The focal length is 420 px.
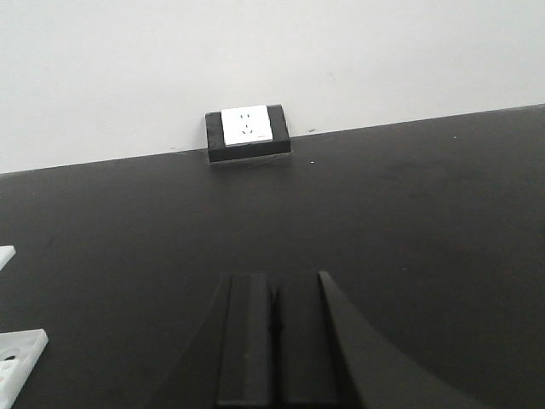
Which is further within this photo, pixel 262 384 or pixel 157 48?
pixel 157 48

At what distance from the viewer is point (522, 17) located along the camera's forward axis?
30.86 inches

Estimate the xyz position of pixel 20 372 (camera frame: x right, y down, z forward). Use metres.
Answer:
(-0.187, 0.135, 0.315)

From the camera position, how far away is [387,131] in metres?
0.69

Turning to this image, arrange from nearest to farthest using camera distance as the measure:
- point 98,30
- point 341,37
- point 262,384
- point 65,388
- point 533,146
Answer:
point 262,384 → point 65,388 → point 533,146 → point 98,30 → point 341,37

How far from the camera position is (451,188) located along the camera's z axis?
20.42 inches

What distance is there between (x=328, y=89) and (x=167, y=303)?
1.811ft

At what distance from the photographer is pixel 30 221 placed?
1.831 feet

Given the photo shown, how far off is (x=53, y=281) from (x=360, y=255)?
311mm

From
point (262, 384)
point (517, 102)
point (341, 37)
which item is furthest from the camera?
point (517, 102)

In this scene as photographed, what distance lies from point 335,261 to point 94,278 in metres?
0.24

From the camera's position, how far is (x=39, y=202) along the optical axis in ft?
2.01

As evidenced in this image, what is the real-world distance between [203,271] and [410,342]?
201 millimetres

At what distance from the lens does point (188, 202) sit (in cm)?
56.0

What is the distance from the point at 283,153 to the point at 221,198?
0.16 meters

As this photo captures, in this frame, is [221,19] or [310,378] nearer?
[310,378]

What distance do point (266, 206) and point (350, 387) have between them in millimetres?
458

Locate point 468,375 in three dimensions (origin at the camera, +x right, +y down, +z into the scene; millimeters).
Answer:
(131, 122, 282)

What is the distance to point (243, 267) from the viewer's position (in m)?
0.43

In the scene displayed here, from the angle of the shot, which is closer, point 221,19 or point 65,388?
point 65,388

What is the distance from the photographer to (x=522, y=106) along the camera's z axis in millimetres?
869

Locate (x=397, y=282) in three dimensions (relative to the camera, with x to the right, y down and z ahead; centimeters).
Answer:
(11.1, 8.1, 37.5)

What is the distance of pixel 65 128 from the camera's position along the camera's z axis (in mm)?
772
